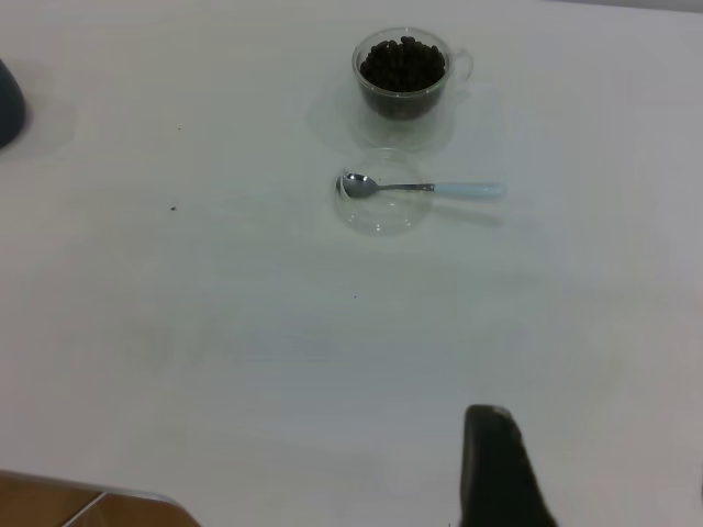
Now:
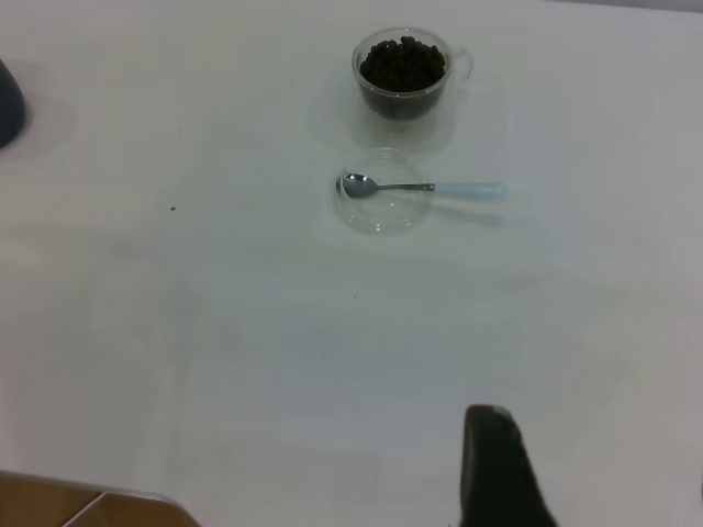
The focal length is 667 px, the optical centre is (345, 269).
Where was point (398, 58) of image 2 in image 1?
[398, 59]
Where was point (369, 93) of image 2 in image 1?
[369, 93]
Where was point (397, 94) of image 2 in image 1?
[397, 95]
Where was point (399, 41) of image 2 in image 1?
[399, 41]
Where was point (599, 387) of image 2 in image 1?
[599, 387]
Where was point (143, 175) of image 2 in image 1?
[143, 175]
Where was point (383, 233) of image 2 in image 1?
[384, 233]
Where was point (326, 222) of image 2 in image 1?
[326, 222]
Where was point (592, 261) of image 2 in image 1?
[592, 262]
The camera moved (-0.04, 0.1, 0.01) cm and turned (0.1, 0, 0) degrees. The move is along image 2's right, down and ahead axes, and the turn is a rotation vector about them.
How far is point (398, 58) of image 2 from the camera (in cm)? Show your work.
Match in image 1: (398, 59)
Lens distortion: small
With the camera's turn undone = (398, 59) rotated by (-0.1, 0, 0) degrees = (398, 60)
Disparity in y = 60 − 58 = 2 px, too small to triangulate
Depth by eye ≈ 58.2 cm
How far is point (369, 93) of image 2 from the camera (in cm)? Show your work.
Match in image 1: (369, 93)
Lens distortion: small
With the camera's turn undone = (369, 93) rotated by (-0.1, 0, 0) degrees = (369, 94)
Disparity in y = 94 − 93 = 1 px, too small to triangulate
Depth by eye ≈ 57.3 cm
